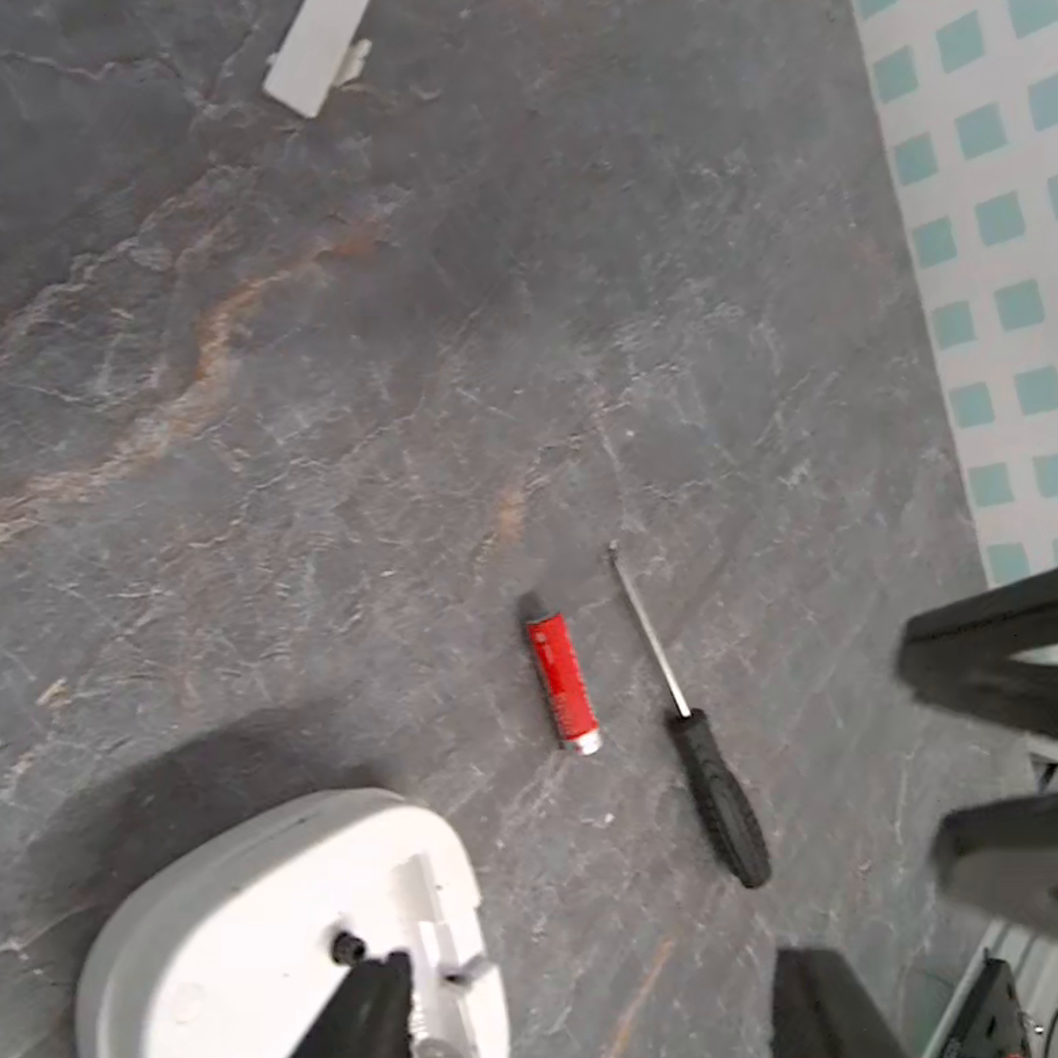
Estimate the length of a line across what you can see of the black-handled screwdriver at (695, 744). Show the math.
Actual size ≈ 14.4 cm
Edges: (608, 547), (759, 886)
Size in the image = √((759 − 608)² + (886 − 547)²) = 371 px
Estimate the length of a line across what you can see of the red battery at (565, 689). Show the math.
Actual size ≈ 4.7 cm
Edges: (543, 617), (585, 753)
Size in the image = √((585 − 543)² + (753 − 617)²) = 142 px
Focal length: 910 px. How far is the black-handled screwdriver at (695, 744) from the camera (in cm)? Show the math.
Depth = focal length × actual size / size in the image = 910 × 14.4 / 371 = 35.3 cm
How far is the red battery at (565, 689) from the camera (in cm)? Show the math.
Depth = focal length × actual size / size in the image = 910 × 4.7 / 142 = 30.1 cm
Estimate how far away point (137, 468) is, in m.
0.232
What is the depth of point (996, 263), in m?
0.665
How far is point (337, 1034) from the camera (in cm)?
8.0
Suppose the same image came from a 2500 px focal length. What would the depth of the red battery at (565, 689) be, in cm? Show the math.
Depth = focal length × actual size / size in the image = 2500 × 4.7 / 142 = 82.7 cm
